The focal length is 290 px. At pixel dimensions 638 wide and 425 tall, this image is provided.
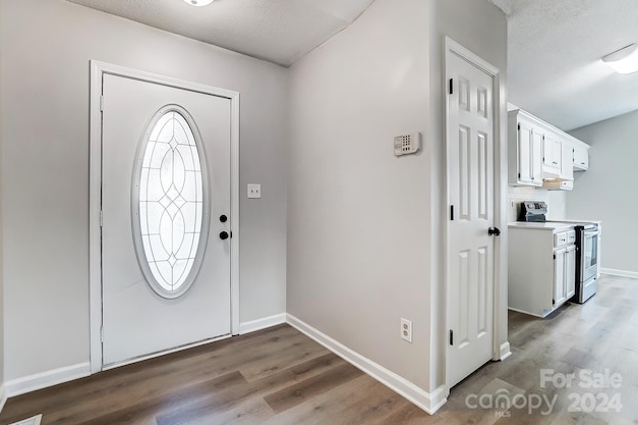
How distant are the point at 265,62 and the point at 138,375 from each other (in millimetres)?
2805

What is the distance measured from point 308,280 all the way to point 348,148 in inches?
49.5

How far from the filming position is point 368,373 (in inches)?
79.6

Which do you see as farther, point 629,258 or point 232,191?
point 629,258

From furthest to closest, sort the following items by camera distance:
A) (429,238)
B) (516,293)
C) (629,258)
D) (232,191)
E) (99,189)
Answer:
(629,258)
(516,293)
(232,191)
(99,189)
(429,238)

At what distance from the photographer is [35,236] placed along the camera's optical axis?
185cm

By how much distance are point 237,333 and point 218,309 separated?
0.31 meters

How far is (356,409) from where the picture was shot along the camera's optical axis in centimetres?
167

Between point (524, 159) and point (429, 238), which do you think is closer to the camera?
point (429, 238)

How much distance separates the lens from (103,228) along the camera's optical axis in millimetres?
2062

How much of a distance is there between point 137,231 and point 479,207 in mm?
2513

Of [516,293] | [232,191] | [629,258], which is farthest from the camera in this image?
[629,258]

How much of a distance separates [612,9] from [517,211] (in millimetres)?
2438

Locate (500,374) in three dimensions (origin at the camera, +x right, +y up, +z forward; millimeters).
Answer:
(1268, -1132, 2006)

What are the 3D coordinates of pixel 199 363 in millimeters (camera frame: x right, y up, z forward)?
(-898, -1135, 2166)

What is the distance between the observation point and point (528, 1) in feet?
6.72

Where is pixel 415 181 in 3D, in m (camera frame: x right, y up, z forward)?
(0.58, 0.18, 1.73)

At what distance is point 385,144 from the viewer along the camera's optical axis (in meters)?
1.92

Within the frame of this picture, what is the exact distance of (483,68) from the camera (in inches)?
79.9

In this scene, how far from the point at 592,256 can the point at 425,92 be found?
12.7ft

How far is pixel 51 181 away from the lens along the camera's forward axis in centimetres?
190

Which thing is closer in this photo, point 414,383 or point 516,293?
point 414,383

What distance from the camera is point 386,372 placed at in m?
1.91
